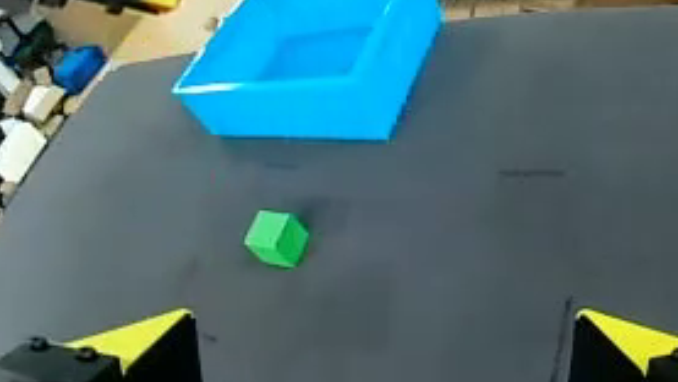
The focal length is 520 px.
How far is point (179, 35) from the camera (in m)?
2.590
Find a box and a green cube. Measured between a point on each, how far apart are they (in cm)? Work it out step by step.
Box: at (312, 86), depth ~ 38.8 cm
Green cube: at (275, 236), depth ~ 35.5 cm
Offset across the image ~ 11.0 cm
Depth offset = 38.8 - 35.5 = 3.3 cm
Total distance = sqrt(offset across the image**2 + depth offset**2) = sqrt(11.0**2 + 3.3**2) = 11.5 cm
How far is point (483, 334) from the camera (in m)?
0.280
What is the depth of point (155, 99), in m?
0.643
